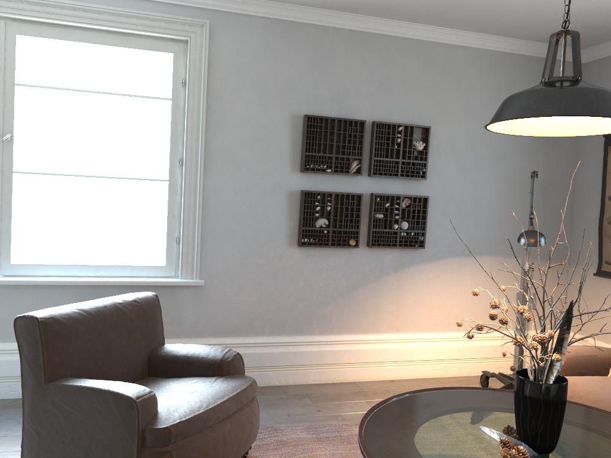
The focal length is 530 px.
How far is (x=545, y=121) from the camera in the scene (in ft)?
6.88

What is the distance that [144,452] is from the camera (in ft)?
6.90

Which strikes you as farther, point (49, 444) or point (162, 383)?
point (162, 383)

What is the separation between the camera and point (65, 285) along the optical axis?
3493 millimetres

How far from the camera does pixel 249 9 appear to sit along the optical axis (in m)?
3.69

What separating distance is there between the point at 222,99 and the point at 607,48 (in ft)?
10.1

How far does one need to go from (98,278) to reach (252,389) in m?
1.51

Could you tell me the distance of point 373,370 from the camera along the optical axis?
4.09m

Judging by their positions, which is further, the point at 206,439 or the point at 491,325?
the point at 491,325

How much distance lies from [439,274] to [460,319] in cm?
43

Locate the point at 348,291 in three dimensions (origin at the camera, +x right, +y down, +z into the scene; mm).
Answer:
(326, 502, 4038)

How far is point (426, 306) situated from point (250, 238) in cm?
153

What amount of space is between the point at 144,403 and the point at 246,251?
5.79 ft

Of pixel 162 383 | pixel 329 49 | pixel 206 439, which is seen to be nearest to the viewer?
pixel 206 439

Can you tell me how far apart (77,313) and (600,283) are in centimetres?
388

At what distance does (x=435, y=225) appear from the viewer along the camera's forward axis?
166 inches

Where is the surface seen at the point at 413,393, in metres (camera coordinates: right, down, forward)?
(0.51, 0.78, 2.47)

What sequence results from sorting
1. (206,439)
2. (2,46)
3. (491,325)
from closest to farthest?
(206,439)
(2,46)
(491,325)

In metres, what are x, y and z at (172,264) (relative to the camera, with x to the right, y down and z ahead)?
(-0.93, 0.27, 3.71)

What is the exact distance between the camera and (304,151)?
382 cm

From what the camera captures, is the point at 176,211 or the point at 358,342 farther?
the point at 358,342

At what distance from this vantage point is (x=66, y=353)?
241 centimetres

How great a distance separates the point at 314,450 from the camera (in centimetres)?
281
